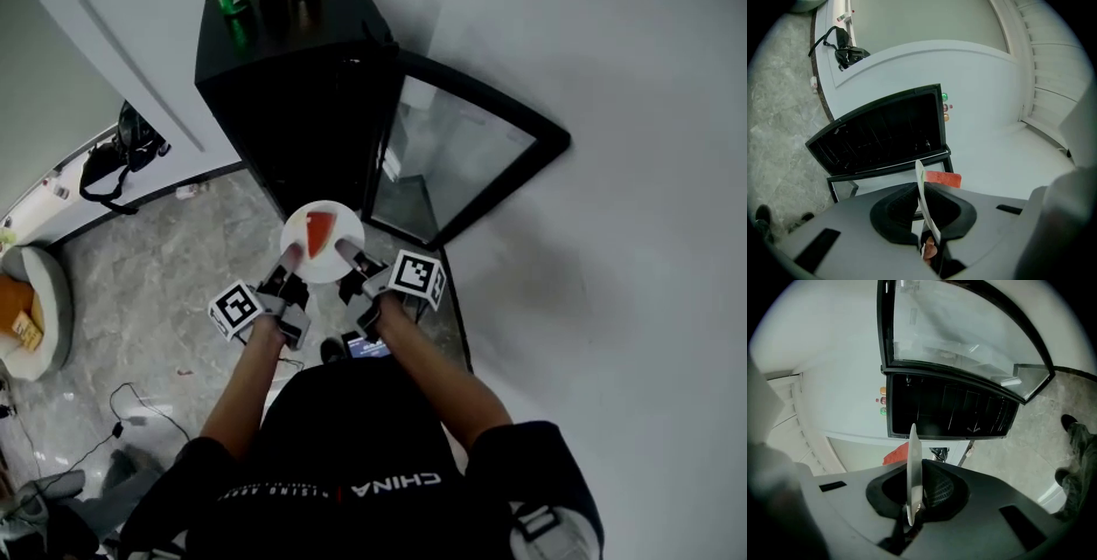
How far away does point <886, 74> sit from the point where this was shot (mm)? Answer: ~540 mm
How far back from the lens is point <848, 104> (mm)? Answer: ~594 mm
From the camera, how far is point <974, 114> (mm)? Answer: ~753 mm
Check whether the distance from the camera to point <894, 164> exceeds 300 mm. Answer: Yes
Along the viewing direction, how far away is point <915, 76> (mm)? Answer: ~572 mm
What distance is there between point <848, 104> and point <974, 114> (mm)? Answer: ~1262 mm
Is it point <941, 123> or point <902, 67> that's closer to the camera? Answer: Point <941, 123>
